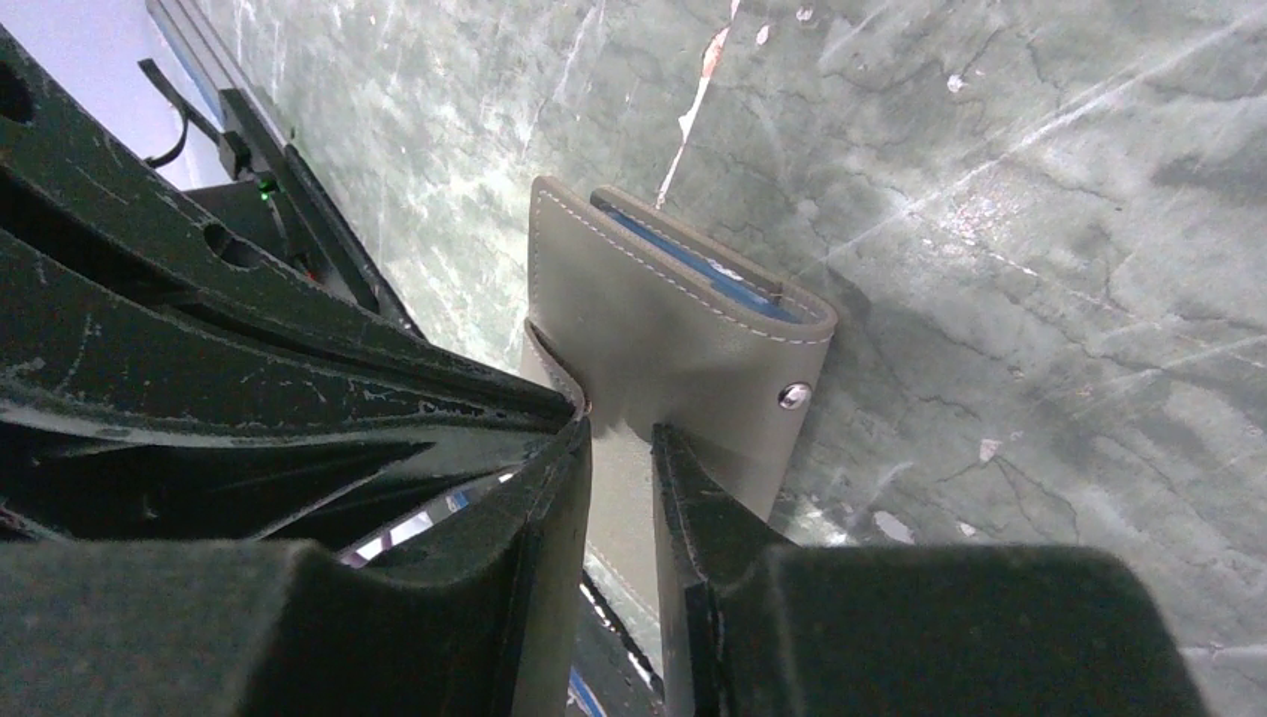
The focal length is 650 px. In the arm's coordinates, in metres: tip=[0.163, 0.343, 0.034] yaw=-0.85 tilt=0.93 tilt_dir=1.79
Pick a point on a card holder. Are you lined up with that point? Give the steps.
Card holder: at (679, 339)
Where the gripper would land if lowered vertically: (695, 401)
Gap right in the picture ~ 0.010 m (as if seen from straight overhead; perspective puts the point's pixel left of the landing spot)
Gap up in the picture ~ 0.027 m
Picture right, in the arm's axes = (cos(yaw), sin(yaw)) = (cos(-0.85), sin(-0.85)) = (0.660, -0.751)
Picture up, in the arm's axes = (-sin(yaw), cos(yaw)) = (0.751, 0.660)
Move = gap right * picture right + gap up * picture up = 0.010 * (0.660, -0.751) + 0.027 * (0.751, 0.660) = (0.027, 0.010) m
Goal = tip + move = (0.163, 0.343) + (0.027, 0.010) = (0.190, 0.353) m
Length of the move = sqrt(0.027**2 + 0.010**2) = 0.029 m
Lined up (within 0.02 m)? 0.029 >= 0.02, so no
